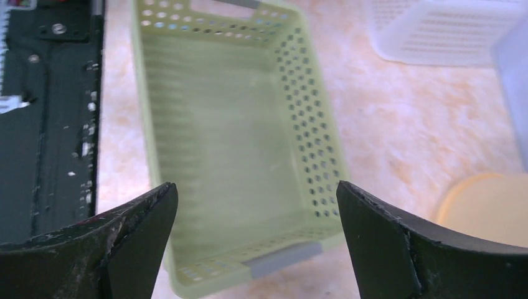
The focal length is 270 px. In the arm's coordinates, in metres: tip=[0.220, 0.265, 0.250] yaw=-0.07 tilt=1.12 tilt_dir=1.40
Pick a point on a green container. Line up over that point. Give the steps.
Green container: pixel (241, 133)
Spot straight below the gripper: (227, 205)
Offset right in the picture ≈ 0.018 m
Offset up in the picture ≈ 0.103 m
Picture right, in the arm's axes = (cos(yaw), sin(yaw)) = (cos(-0.07), sin(-0.07)) = (0.998, -0.070)
Picture up, in the arm's axes = (-sin(yaw), cos(yaw)) = (0.070, 0.998)
Move = offset right × picture right + offset up × picture up = 0.018 × (0.998, -0.070) + 0.103 × (0.070, 0.998) = (0.025, 0.102) m
Target = tip + move = (0.220, 0.265) + (0.025, 0.102) = (0.245, 0.367) m
Length of the move = √(0.025² + 0.102²) = 0.105 m
Lined up before moving (within 0.02 m)? 0.105 ≥ 0.02, so no
